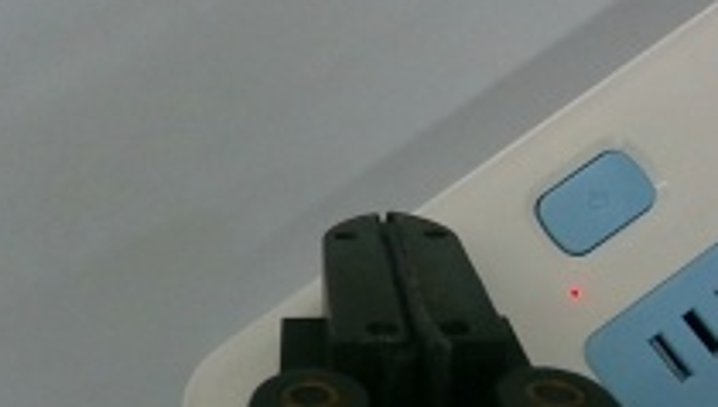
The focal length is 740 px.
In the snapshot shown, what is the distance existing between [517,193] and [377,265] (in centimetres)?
3.7

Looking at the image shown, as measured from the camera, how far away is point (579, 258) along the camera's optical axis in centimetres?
11.7

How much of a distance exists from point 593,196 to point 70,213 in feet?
0.341

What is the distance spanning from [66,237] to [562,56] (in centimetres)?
11.1

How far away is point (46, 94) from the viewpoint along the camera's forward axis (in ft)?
0.529

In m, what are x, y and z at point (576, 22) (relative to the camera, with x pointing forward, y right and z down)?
(0.161, 0.046, -0.038)

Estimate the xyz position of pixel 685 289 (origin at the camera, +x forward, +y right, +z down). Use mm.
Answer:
(115, 50, 13)

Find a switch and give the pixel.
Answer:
(596, 200)

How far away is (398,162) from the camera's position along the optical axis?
0.507 feet

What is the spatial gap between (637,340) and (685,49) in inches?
1.94

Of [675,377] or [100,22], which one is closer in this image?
[675,377]

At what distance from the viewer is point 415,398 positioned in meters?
0.078

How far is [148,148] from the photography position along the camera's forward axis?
0.515 ft

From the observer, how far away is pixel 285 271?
149mm

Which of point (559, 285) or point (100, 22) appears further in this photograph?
point (100, 22)

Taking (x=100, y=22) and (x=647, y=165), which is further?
(x=100, y=22)

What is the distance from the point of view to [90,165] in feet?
0.514

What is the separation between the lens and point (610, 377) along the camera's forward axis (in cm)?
11.2
